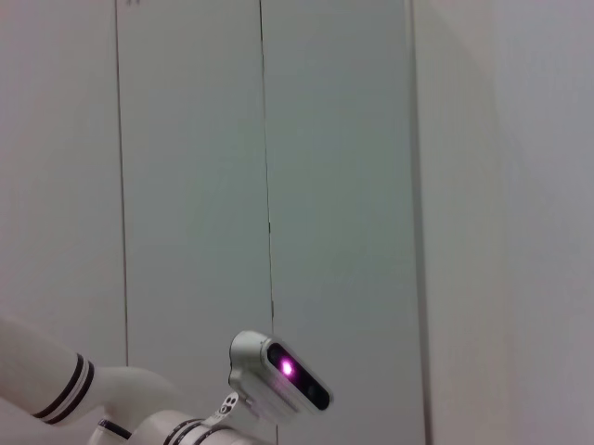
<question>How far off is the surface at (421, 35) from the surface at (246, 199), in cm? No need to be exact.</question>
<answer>about 57 cm</answer>
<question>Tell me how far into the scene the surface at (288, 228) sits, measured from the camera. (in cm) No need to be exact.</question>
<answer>about 141 cm</answer>
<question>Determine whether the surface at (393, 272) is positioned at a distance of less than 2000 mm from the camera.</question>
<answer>yes</answer>
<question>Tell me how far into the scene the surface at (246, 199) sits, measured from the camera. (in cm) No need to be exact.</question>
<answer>about 142 cm</answer>
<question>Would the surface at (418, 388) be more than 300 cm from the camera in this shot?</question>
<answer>no</answer>
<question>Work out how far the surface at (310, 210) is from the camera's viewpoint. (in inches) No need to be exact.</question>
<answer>about 56 in</answer>
